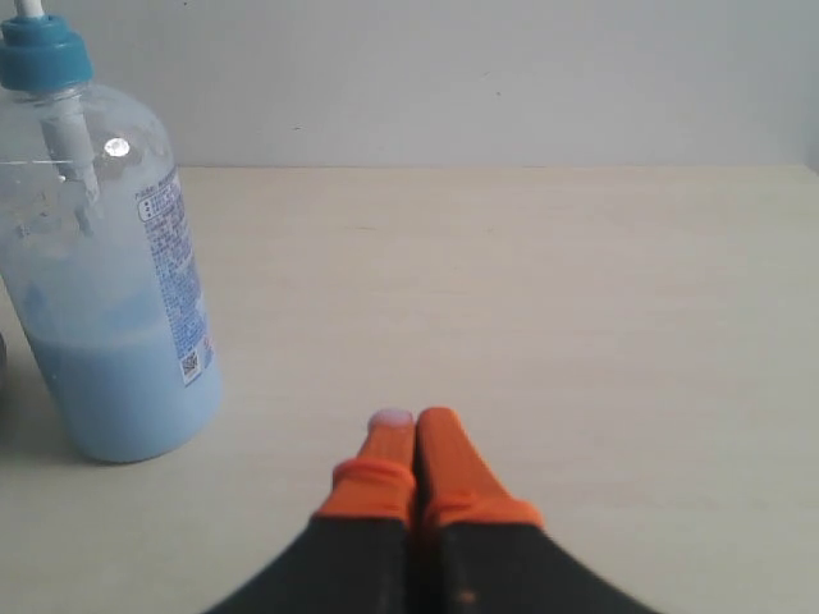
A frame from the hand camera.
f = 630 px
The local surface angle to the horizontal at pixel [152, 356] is 88 deg.
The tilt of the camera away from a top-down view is 55 deg.
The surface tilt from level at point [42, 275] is 90 deg.
